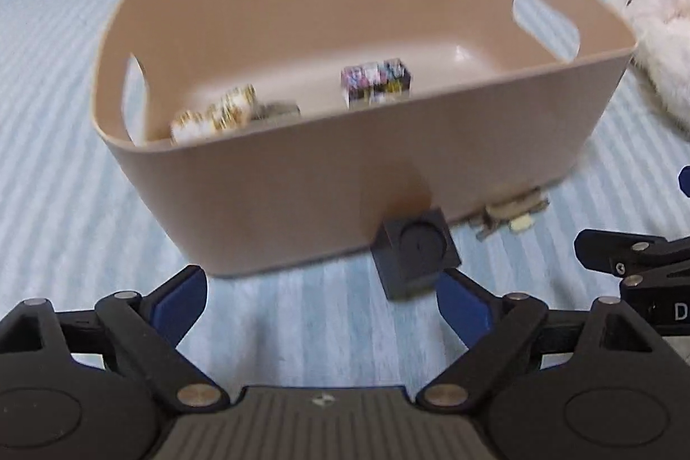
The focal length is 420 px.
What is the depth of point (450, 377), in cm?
6.5
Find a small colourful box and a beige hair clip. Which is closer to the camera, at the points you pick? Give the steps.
Small colourful box: at (375, 82), depth ≈ 30.5 cm
Beige hair clip: at (512, 211), depth ≈ 24.2 cm
Compare the depths: 24.2 < 30.5
Answer: beige hair clip
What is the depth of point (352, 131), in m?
0.152
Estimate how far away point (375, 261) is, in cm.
22.4
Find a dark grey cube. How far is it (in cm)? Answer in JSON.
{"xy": [414, 255], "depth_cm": 19.7}
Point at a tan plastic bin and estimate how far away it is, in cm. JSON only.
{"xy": [379, 176], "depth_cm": 17.8}
